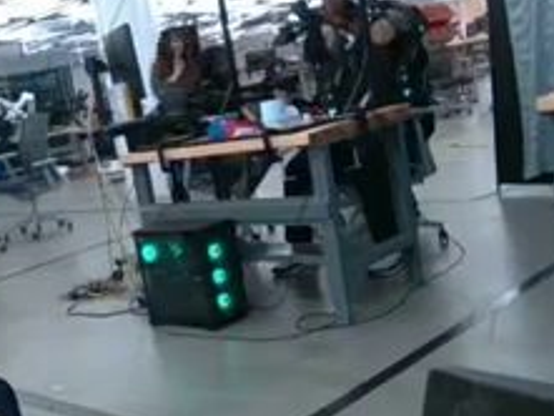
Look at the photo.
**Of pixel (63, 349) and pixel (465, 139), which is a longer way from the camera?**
pixel (465, 139)

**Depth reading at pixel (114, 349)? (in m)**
3.62 m

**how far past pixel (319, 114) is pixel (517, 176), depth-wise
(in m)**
2.12 m

